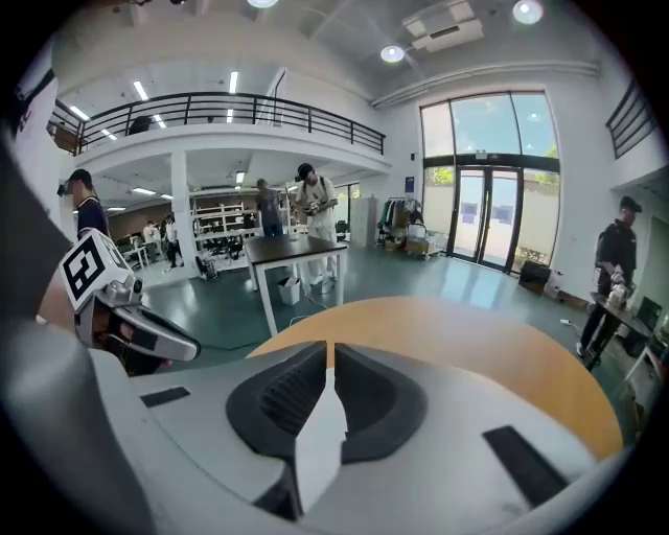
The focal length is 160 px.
Need depth of pixel 423,262 from the camera.

roughly 3.26 m

Tell me whether the dark desk at 294,249 is closer to the camera than pixel 371,149. Answer yes or no.

yes

camera to pixel 305,176 distance pls

roughly 1.75 m

